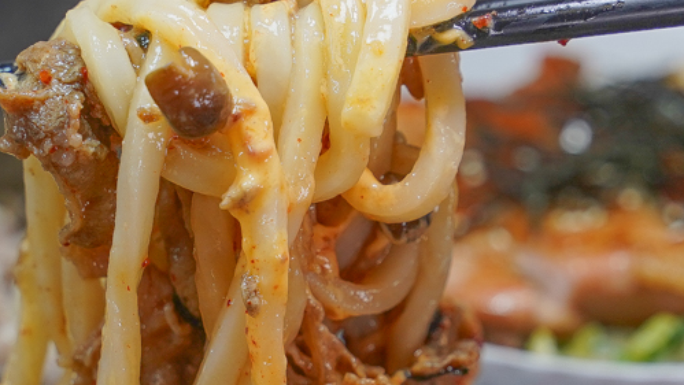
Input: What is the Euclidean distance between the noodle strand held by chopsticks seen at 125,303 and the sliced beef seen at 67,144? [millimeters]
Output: 29
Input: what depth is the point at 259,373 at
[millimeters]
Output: 279
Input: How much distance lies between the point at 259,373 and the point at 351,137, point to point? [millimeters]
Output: 42
